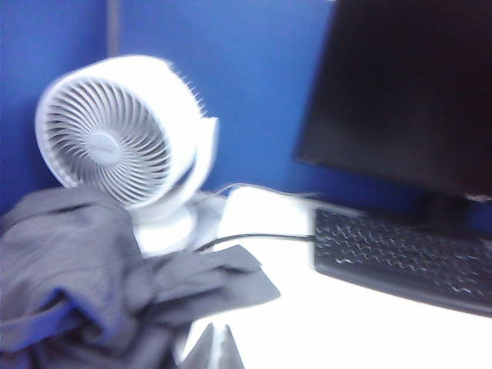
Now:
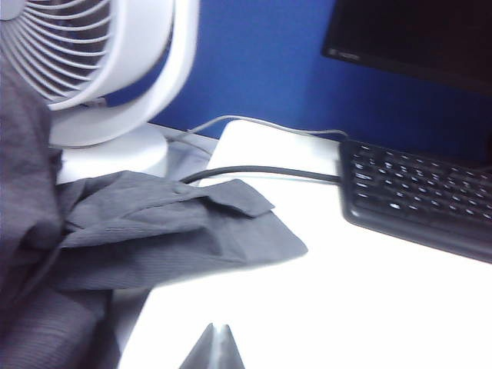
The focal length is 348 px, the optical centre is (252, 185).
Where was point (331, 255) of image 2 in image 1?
[298, 296]
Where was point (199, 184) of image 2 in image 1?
[215, 248]
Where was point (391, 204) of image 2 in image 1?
[343, 260]
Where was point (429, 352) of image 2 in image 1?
[347, 355]
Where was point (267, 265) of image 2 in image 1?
[258, 304]
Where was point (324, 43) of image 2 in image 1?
[296, 152]
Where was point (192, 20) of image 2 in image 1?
[211, 142]
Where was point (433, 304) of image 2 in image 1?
[357, 327]
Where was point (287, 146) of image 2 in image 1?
[277, 210]
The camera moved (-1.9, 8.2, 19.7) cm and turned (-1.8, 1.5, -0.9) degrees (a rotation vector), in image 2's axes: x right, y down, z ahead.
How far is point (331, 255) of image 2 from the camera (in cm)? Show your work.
Same point in image 1: (298, 296)
Lens distortion: small
With the camera's turn undone = (298, 296) rotated by (1.8, -1.5, 0.9) degrees = (287, 284)
Shift in x = 287 - 331 = -44 px
Pixels from centre = 287 - 252 = 35 px
Depth = (focal length · move right - pixels from centre · move ahead) / shift = (348 · (-1.9) - 35 · 19.7) / (-44) = (-661.2 - 689.5) / (-44) = -1350.7 / (-44) = 30.7 cm
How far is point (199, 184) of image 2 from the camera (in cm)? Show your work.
Same point in image 1: (215, 248)
Lens distortion: small
With the camera's turn undone = (215, 248) rotated by (1.8, -1.5, 0.9) degrees = (205, 236)
Shift in y = 236 - 184 = 52 px
Pixels from centre = 236 - 185 = 51 px
Depth = (focal length · move down - pixels from centre · move ahead) / shift = (348 · 8.2 - 51 · 19.7) / 52 = (2853.6 - 1004.7) / 52 = 1848.9 / 52 = 35.6 cm
